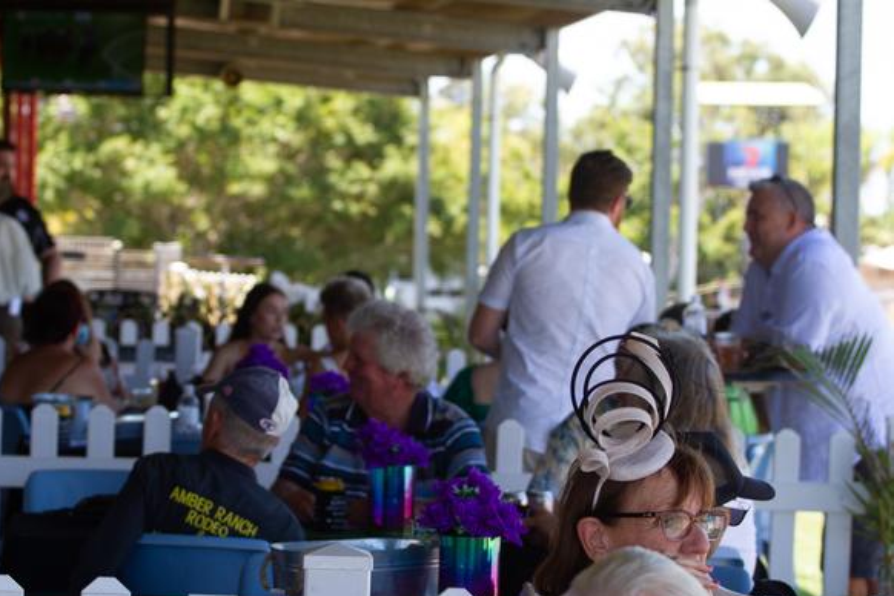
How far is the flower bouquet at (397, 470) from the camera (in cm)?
593.7
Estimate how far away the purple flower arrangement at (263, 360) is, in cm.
819.3
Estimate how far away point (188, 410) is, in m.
8.196
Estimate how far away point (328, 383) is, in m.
6.998
